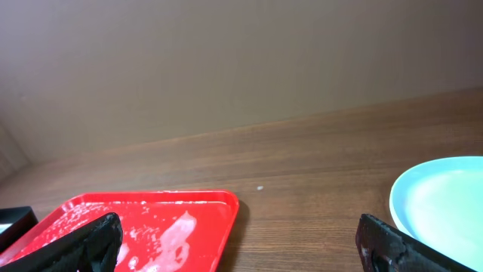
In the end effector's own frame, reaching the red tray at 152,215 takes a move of 0.15 meters to the left, 0.22 meters down and 0.25 meters forward.
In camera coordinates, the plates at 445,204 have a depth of 0.28 meters.
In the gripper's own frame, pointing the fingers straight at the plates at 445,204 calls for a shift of 0.24 meters to the right and 0.12 meters down.
